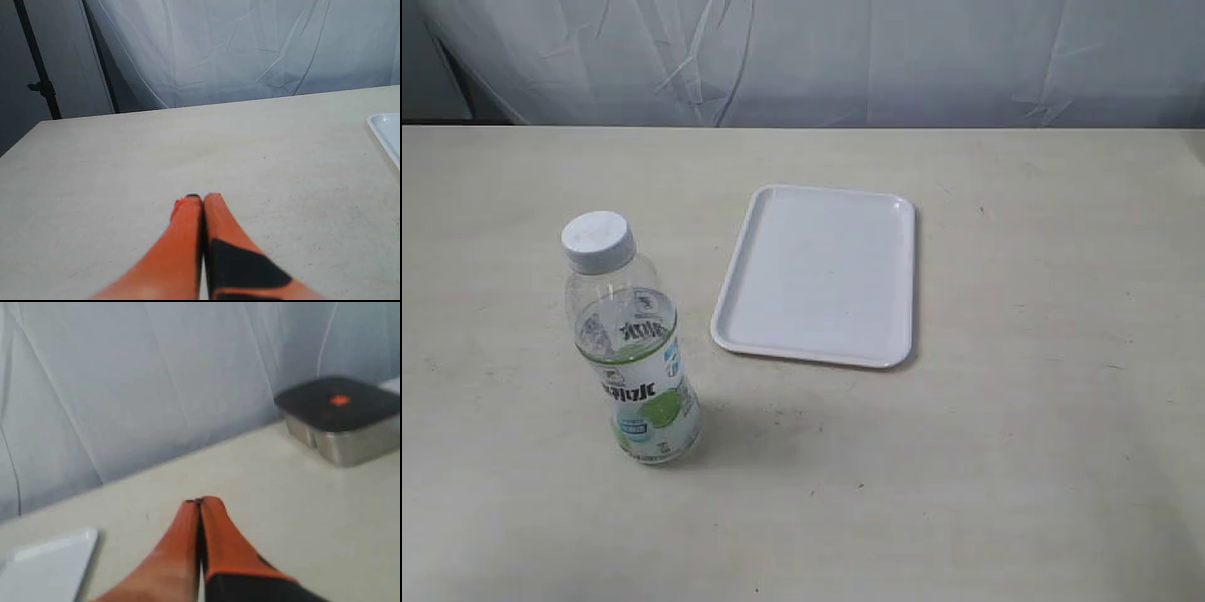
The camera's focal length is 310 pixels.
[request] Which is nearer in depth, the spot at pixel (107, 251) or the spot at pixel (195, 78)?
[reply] spot at pixel (107, 251)
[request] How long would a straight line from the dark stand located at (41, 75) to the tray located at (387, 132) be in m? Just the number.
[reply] 0.743
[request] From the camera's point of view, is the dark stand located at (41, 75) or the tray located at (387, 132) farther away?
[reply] dark stand
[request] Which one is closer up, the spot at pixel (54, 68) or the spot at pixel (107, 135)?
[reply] spot at pixel (107, 135)
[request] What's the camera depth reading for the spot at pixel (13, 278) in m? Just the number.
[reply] 0.349
